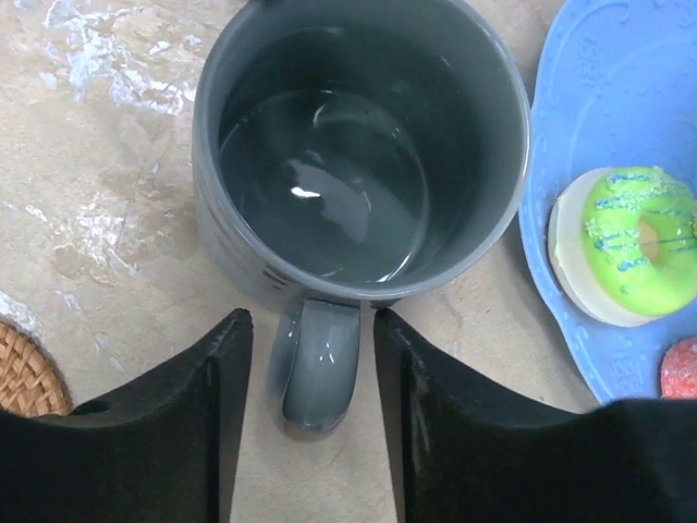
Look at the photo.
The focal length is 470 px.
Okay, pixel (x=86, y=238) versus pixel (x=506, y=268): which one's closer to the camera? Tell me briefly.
Looks like pixel (x=86, y=238).

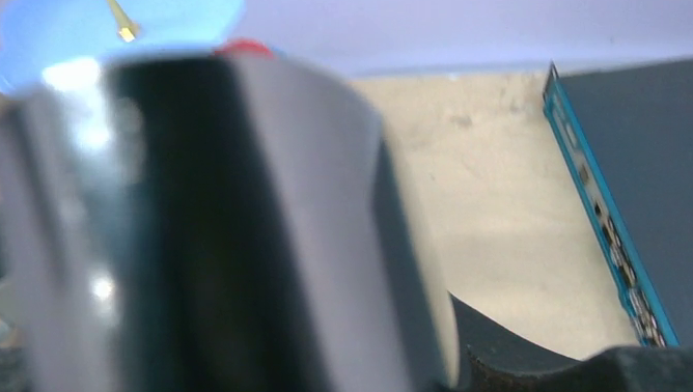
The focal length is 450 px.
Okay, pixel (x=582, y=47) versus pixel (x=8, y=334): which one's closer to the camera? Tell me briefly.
Looks like pixel (x=8, y=334).

